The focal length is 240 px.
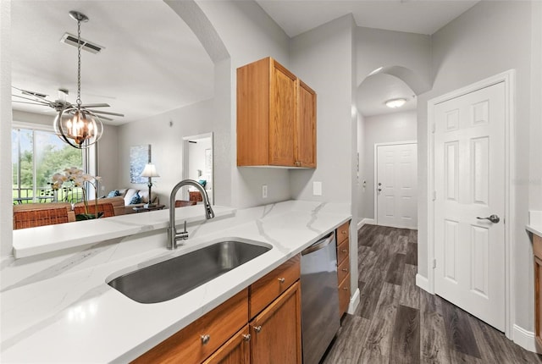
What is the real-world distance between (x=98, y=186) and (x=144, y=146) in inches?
82.1

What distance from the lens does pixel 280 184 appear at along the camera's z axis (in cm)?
243

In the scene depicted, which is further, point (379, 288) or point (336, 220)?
point (379, 288)

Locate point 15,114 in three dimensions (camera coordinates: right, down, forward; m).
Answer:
(-5.66, -1.49, 5.27)

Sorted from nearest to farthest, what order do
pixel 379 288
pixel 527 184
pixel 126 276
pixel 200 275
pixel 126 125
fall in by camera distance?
pixel 126 276 < pixel 200 275 < pixel 527 184 < pixel 379 288 < pixel 126 125

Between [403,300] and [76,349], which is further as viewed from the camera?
[403,300]

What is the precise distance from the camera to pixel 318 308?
4.87 feet

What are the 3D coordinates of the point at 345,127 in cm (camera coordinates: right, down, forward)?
(69, -51, 221)

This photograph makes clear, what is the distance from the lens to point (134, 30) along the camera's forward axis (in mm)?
2469

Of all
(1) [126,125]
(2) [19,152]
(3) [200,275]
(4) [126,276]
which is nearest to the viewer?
(4) [126,276]

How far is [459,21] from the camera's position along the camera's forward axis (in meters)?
2.22

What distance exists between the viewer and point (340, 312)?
191cm

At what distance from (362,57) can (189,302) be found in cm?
256

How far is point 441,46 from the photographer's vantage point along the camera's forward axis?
2.41 m

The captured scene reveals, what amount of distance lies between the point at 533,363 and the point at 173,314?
238 cm

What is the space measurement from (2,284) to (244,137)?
1.39 m

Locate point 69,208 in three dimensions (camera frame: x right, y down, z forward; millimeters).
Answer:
(-2385, 316, 2818)

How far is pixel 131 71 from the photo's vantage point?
11.3 ft

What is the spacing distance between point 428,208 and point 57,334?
294 cm

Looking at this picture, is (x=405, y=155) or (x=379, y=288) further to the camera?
(x=405, y=155)

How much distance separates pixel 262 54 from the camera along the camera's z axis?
211 centimetres

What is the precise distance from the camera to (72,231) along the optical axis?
1.05m

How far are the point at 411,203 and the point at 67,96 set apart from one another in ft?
23.5
